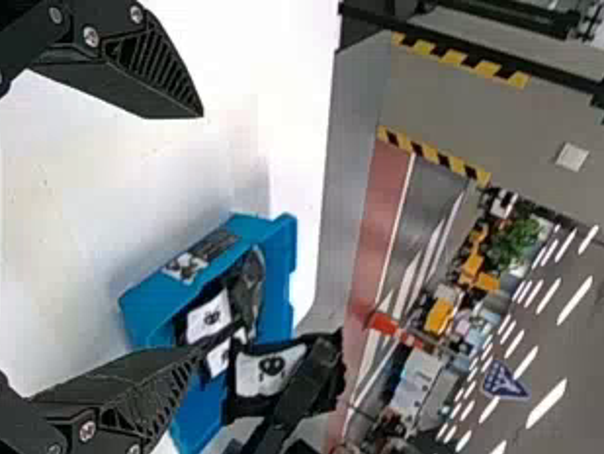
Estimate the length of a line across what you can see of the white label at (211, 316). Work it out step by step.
Real size ≈ 6.2 cm
Edge pixels: (187, 334), (228, 305)
Size in the image = sqrt((228 - 187)^2 + (334 - 305)^2) = 50 px
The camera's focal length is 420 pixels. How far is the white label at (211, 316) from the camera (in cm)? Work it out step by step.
Distance = focal length * real size / size in the image = 420 * 6.2 / 50 = 52.1 cm
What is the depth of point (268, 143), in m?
0.542
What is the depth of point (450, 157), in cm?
264.2
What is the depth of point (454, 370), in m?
9.951
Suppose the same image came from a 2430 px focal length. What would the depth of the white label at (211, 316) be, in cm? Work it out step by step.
Distance = focal length * real size / size in the image = 2430 * 6.2 / 50 = 301.3 cm
